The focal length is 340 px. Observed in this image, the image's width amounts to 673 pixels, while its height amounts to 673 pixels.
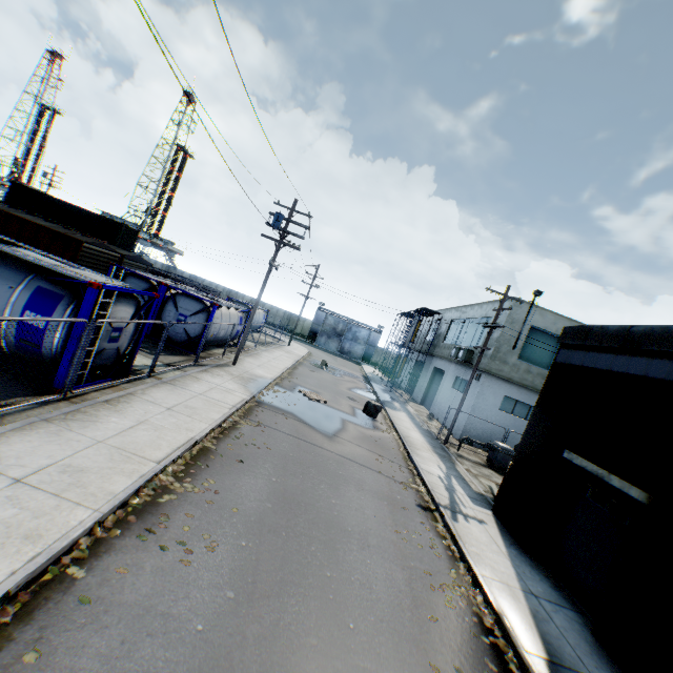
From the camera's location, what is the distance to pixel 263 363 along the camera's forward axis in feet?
75.3

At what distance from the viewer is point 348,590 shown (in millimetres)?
6164

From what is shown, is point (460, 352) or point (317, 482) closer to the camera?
point (317, 482)

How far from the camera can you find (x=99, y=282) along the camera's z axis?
30.3 ft

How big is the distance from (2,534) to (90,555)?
1.12m

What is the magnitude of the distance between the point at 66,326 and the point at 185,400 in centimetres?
414

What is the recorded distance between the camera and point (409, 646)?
549cm

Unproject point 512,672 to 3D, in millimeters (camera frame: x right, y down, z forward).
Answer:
(3016, 5753, 5762)

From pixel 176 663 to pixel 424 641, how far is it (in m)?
3.99

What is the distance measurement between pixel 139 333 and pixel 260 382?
23.8ft

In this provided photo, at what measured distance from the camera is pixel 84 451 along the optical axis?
6832mm

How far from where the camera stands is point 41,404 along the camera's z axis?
791 cm

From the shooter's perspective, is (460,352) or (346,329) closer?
(460,352)

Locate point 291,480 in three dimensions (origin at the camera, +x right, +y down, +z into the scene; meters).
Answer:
(-1.24, 3.98, 9.32)

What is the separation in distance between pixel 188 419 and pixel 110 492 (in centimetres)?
415

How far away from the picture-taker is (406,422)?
862 inches

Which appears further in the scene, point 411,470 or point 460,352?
point 460,352

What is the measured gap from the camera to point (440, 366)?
3083cm

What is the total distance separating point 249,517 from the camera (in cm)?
709

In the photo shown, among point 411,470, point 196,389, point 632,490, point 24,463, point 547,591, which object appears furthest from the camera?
point 411,470

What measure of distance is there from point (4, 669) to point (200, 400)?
8.78 meters

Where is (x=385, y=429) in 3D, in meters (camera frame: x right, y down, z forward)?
(2.73, 5.19, 18.77)

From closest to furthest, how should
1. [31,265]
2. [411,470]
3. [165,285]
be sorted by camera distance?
[31,265]
[411,470]
[165,285]
